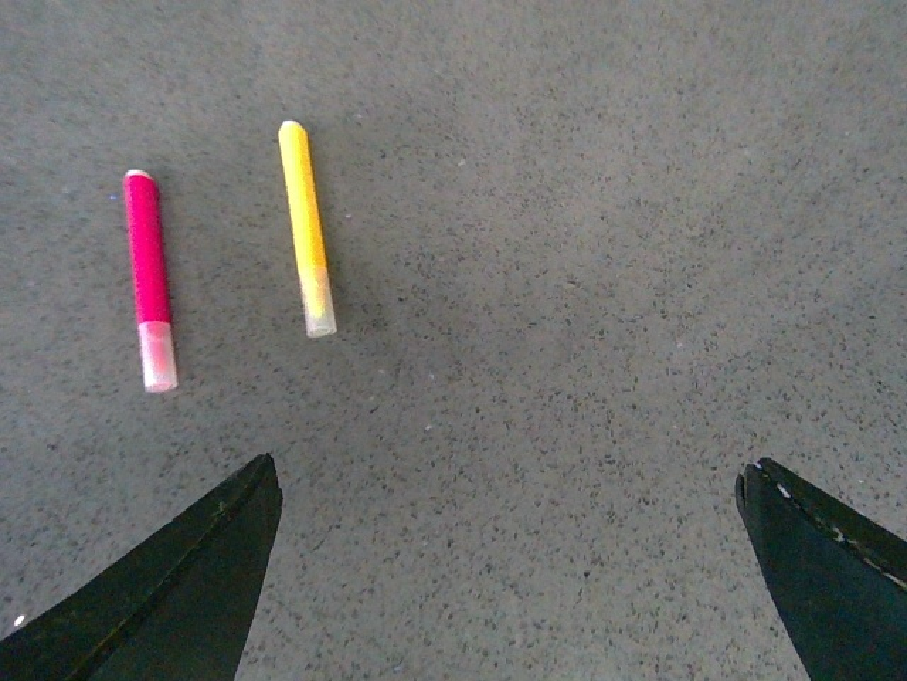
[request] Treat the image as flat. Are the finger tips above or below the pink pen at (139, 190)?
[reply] The finger tips appear below the pink pen at (139, 190) in the image.
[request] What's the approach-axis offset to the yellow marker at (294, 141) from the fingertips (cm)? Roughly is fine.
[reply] 26 centimetres.
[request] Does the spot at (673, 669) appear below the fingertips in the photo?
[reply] Yes.
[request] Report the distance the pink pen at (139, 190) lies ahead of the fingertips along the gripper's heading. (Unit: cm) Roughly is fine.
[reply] 24 centimetres.
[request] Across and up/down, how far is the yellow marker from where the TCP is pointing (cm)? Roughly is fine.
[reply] Left by 10 centimetres, up by 1 centimetre.
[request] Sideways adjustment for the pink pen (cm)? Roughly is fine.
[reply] Left by 19 centimetres.
